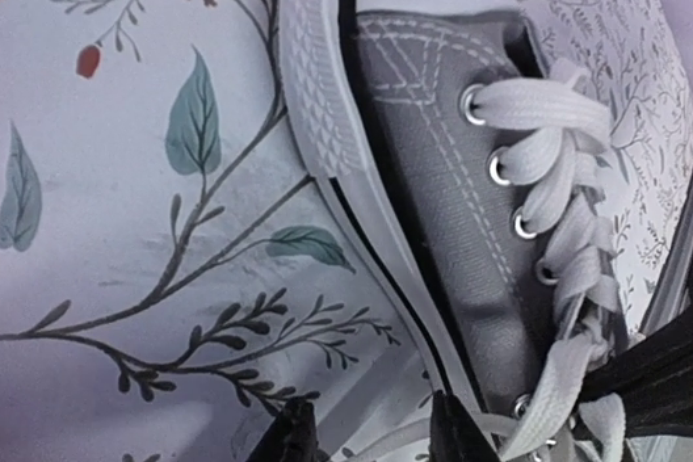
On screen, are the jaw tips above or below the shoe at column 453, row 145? The jaw tips appear below the shoe at column 453, row 145 in the picture.
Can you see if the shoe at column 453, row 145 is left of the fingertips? no
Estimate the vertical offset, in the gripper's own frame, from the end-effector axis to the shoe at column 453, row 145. Move 5.5 centimetres up.
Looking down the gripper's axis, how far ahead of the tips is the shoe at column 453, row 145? The shoe at column 453, row 145 is 2.6 centimetres ahead.
